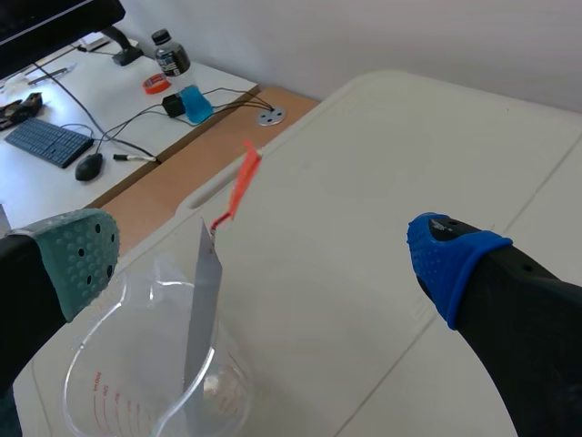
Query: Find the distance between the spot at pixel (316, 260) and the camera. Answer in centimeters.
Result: Approximately 31.5 cm.
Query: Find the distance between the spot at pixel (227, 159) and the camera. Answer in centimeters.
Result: Approximately 80.5 cm.
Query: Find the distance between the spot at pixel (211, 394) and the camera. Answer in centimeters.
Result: Approximately 20.7 cm.
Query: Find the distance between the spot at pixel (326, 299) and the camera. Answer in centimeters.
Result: Approximately 29.0 cm.
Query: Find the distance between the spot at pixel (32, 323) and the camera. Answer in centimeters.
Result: Approximately 8.2 cm.
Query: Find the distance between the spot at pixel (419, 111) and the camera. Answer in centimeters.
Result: Approximately 40.9 cm.
